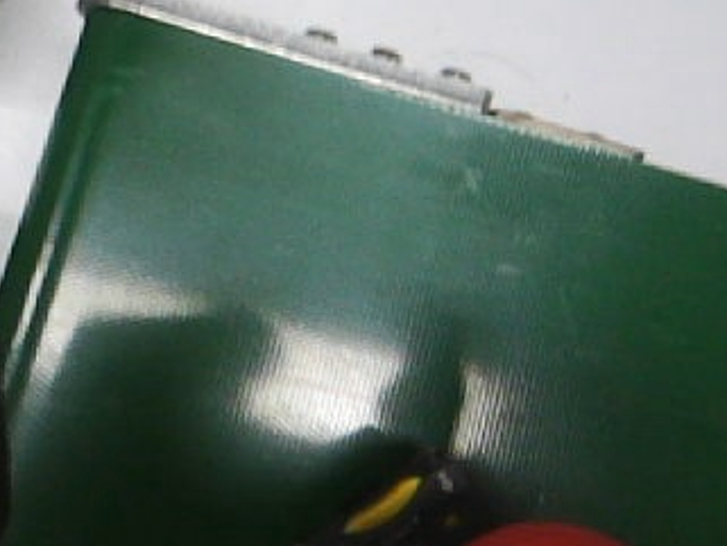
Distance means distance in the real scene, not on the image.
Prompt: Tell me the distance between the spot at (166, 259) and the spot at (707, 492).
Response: ~0.110 meters

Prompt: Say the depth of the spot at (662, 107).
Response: ~0.293 meters

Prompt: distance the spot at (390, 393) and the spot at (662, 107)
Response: ~0.131 meters

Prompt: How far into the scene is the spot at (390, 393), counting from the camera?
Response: ~0.208 meters

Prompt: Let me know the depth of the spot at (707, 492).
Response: ~0.215 meters

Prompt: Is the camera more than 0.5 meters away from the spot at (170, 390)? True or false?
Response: false

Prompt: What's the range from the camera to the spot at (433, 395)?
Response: ~0.209 meters

